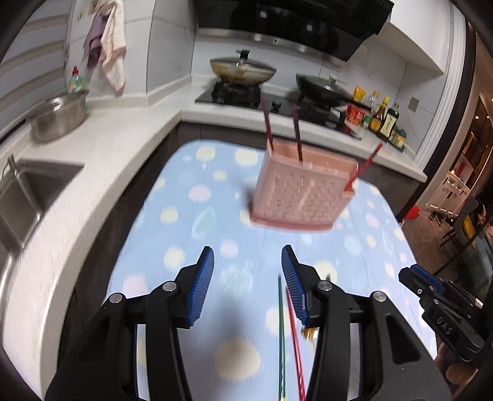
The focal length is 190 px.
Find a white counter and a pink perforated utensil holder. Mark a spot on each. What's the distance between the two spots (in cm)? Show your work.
White counter: at (102, 160), depth ~ 31.8 cm
Pink perforated utensil holder: at (300, 192), depth ~ 29.8 cm
Gap in the image plane ~ 40.9 cm
Depth gap = 31.8 - 29.8 = 2.0 cm
Straight-line distance = sqrt(gap in the image plane**2 + depth gap**2) = sqrt(40.9**2 + 2.0**2) = 40.9 cm
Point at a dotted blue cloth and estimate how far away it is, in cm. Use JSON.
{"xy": [197, 197], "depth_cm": 37.2}
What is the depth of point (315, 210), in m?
0.330
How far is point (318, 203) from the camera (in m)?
0.317
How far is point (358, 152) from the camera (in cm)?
67.5
